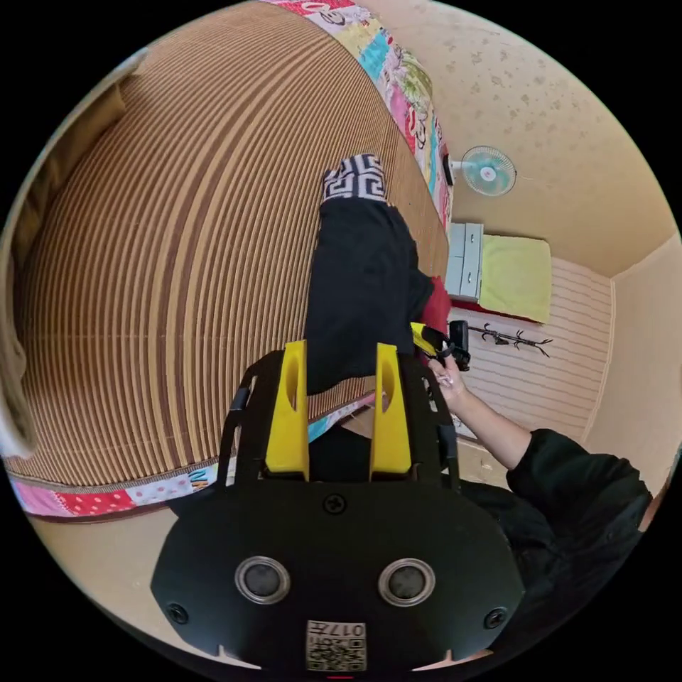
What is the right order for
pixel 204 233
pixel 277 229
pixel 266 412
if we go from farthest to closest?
1. pixel 277 229
2. pixel 204 233
3. pixel 266 412

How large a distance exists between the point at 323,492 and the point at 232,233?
0.719 ft

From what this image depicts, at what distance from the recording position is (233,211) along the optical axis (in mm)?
154

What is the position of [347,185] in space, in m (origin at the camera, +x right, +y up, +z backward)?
(0.005, 0.230, -0.228)

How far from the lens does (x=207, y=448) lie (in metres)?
0.181

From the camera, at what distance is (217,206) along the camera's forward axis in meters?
0.139

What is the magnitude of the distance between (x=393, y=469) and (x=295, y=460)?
0.112 feet

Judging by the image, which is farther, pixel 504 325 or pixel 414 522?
pixel 504 325

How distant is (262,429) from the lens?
0.234 ft

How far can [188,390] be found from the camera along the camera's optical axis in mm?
160

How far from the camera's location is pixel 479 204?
1362 millimetres

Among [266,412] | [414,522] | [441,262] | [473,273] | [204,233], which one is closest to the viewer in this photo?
[414,522]

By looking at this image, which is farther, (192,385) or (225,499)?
(192,385)

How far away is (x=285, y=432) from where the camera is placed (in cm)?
7.2

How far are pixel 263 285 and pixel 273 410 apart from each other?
175mm

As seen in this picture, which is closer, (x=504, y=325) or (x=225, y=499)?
(x=225, y=499)

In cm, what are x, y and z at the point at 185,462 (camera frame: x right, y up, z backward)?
(-17.4, -12.6, -15.8)

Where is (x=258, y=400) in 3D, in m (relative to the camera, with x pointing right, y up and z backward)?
(-0.037, -0.023, -0.082)

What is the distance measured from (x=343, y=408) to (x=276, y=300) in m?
0.282

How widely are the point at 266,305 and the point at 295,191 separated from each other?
150 mm

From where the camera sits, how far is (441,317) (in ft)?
2.484

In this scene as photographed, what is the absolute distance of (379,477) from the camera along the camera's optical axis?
0.061m

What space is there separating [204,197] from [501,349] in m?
2.737
